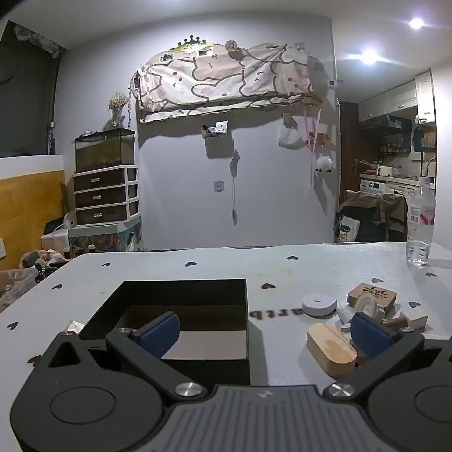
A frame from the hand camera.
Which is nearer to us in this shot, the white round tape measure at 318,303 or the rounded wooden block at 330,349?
Of the white round tape measure at 318,303 and the rounded wooden block at 330,349, the shallower in depth is the rounded wooden block.
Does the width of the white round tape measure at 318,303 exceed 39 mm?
yes
